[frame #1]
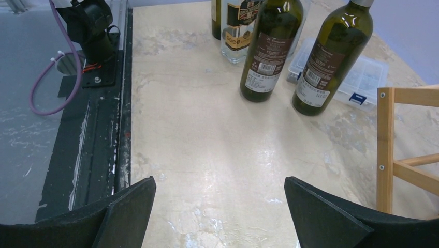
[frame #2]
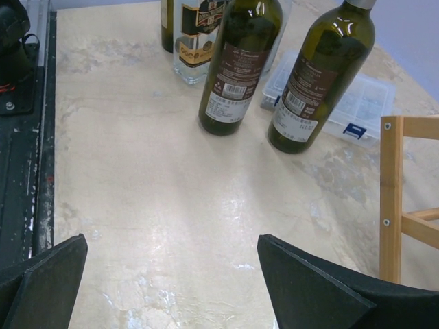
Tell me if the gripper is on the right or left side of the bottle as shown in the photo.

Left

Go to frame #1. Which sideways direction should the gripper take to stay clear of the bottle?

Left

